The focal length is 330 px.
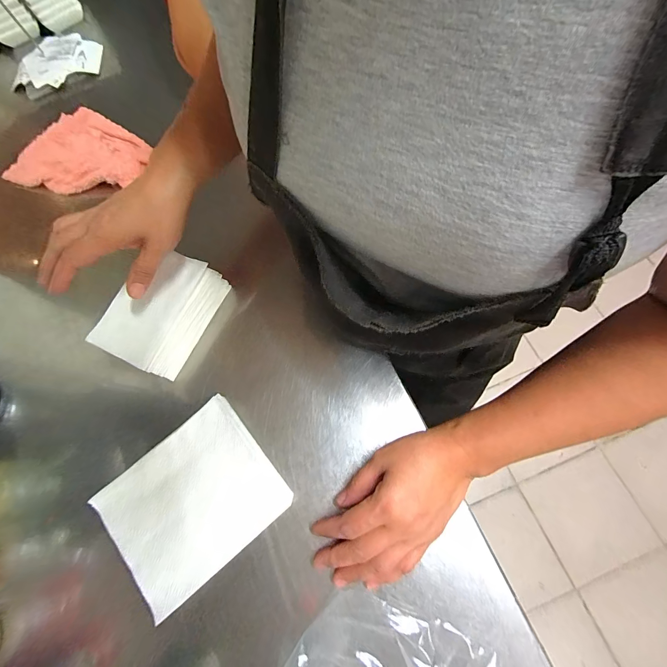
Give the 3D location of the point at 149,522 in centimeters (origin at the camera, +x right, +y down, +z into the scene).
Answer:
(-17.5, 18.0, 31.0)

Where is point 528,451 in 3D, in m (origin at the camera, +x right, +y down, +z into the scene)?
(0.161, 0.097, 0.268)

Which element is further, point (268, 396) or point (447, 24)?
point (268, 396)

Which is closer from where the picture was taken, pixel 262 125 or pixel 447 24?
pixel 447 24

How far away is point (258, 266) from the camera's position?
1.628ft

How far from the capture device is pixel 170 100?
0.78m

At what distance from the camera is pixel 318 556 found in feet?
0.96

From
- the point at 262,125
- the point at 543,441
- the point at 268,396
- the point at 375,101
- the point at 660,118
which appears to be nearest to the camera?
the point at 660,118

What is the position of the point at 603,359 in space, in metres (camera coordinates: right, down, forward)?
(0.198, 0.019, 0.240)

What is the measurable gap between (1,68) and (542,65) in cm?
94.7

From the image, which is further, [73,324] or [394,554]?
[73,324]

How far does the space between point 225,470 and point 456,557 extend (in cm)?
23.0

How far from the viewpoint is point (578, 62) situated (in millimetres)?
113

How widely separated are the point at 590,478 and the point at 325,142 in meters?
1.40

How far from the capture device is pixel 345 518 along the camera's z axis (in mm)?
277

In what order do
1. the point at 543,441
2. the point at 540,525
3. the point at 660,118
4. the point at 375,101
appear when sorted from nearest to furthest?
the point at 660,118 < the point at 375,101 < the point at 543,441 < the point at 540,525

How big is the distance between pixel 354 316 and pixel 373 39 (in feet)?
0.49

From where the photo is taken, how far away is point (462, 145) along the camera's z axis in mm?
146

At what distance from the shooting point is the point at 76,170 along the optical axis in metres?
0.47

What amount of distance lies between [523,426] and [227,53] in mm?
329

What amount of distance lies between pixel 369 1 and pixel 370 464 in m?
0.30

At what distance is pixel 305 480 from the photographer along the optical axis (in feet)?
1.06

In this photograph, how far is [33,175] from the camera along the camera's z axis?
1.557ft
